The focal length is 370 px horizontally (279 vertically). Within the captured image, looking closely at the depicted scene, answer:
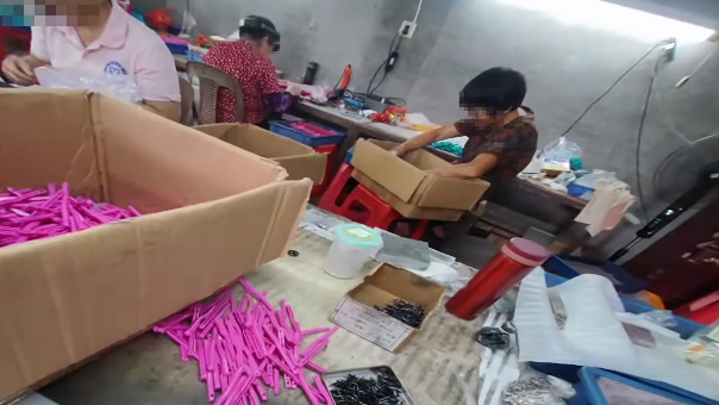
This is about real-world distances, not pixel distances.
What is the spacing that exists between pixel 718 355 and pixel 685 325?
3.37 inches

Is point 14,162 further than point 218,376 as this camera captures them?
Yes

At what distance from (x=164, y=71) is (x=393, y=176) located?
2.852 ft

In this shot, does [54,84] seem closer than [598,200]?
Yes

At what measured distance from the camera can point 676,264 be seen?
2.317 m

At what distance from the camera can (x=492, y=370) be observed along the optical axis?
1.652 ft

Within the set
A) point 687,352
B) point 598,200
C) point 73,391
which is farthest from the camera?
point 598,200

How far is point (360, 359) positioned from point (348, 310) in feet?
0.288

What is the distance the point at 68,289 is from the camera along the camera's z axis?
198mm

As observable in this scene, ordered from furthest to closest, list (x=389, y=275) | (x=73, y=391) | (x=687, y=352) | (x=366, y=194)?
(x=366, y=194), (x=687, y=352), (x=389, y=275), (x=73, y=391)

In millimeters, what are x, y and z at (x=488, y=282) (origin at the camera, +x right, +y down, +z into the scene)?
(206, 167, 596)

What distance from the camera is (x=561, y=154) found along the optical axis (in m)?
2.534

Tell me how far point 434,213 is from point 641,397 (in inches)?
45.64

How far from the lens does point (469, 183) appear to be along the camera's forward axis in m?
1.514

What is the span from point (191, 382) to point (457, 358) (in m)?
0.376

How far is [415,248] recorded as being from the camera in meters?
0.788

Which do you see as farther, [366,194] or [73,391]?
[366,194]

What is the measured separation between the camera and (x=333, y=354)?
0.435m

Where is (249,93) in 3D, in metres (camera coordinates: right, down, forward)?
(-0.594, -0.735, 2.226)

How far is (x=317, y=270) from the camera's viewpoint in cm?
63.3

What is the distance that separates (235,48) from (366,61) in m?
0.938

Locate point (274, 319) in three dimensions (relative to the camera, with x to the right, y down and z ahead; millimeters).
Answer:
(-109, 196, 442)

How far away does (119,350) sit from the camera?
34.1cm
